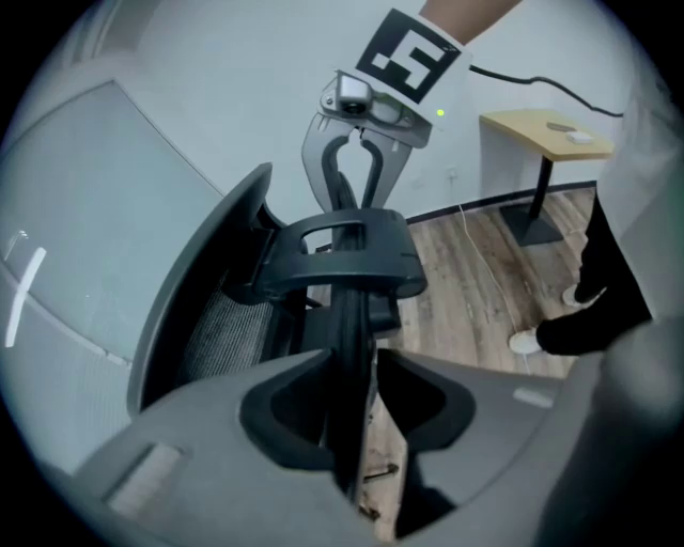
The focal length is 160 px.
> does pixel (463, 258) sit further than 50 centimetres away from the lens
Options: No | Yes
Yes
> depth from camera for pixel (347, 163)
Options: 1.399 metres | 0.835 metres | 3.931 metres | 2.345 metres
0.835 metres
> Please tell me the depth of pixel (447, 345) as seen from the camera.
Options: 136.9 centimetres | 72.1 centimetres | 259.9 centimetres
72.1 centimetres
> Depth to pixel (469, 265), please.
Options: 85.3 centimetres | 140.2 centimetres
85.3 centimetres
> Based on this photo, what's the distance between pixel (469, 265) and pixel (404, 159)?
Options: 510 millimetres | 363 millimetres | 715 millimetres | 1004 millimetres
1004 millimetres
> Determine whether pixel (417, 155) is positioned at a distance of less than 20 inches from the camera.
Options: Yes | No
No
